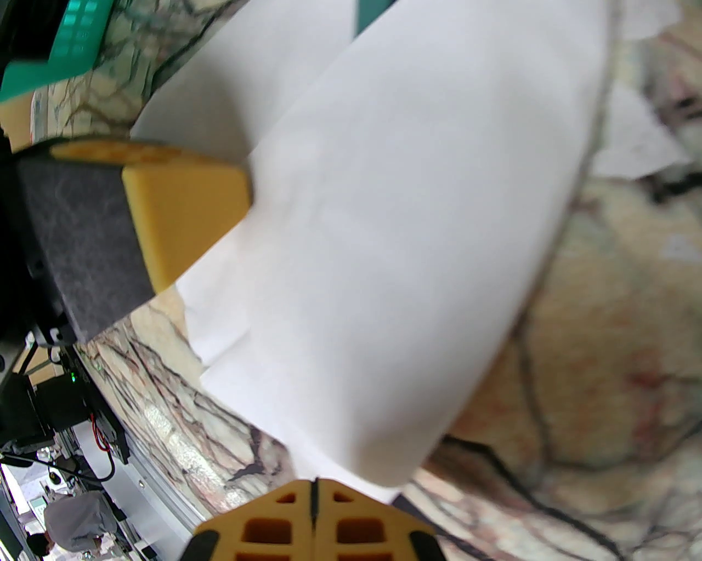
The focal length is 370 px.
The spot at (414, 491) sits 100 mm from the camera.
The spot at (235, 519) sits 64 mm from the camera.
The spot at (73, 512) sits 1693 mm from the camera.
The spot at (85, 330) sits 90 mm from the camera.
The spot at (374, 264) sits 87 mm from the camera.
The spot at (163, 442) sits 229 mm from the camera.
